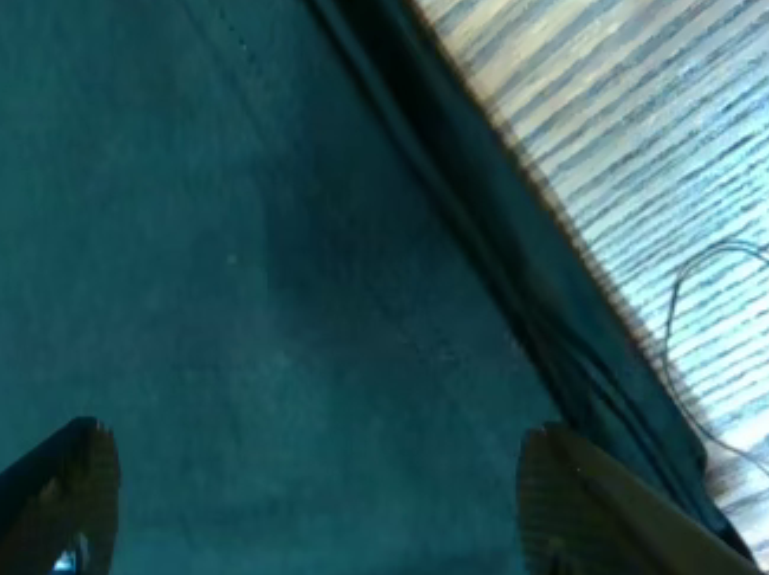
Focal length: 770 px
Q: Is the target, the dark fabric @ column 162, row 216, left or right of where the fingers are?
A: Left.
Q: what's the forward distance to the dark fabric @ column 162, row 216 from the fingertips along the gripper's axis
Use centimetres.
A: About 7.3 cm.
